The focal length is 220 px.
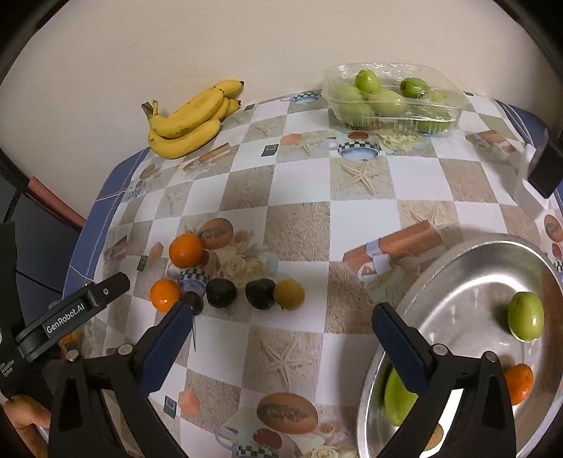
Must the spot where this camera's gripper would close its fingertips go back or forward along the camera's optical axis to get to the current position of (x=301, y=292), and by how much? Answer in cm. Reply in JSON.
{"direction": "forward", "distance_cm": 3.8}

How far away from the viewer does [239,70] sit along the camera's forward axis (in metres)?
0.301

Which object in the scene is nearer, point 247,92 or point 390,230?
point 390,230

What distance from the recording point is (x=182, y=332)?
92 millimetres

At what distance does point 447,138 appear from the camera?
191mm

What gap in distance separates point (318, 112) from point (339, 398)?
355 millimetres

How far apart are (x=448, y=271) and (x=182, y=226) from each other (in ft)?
0.975

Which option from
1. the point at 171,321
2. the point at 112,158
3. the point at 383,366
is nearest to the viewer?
the point at 171,321

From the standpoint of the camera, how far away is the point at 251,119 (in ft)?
1.093

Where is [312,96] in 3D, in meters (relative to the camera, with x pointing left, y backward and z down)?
(-0.055, -0.312, -0.255)

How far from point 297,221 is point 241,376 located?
157mm

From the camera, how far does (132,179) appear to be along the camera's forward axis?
1.361 ft

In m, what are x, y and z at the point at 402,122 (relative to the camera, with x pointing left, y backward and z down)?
(-0.149, -0.204, -0.146)

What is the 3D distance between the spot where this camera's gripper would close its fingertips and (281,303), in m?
0.037

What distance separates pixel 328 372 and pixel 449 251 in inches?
5.13

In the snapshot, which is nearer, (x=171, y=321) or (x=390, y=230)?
(x=171, y=321)

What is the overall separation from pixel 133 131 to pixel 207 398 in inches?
24.52

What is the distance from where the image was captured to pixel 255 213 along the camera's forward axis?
0.765 ft

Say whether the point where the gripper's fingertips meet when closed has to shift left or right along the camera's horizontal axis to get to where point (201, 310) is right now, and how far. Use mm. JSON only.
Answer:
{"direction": "left", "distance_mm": 82}

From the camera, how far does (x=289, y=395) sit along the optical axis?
0.146 m

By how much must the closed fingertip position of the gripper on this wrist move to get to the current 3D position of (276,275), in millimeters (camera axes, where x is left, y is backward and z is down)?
(5, -67, -6)

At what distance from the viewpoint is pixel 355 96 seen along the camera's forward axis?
0.685ft

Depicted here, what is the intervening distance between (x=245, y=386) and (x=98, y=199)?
682 millimetres

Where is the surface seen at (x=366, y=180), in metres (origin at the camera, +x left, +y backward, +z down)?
(-0.089, -0.204, -0.063)

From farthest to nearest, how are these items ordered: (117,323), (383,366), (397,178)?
(117,323) → (397,178) → (383,366)

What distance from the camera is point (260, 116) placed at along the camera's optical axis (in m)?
0.329
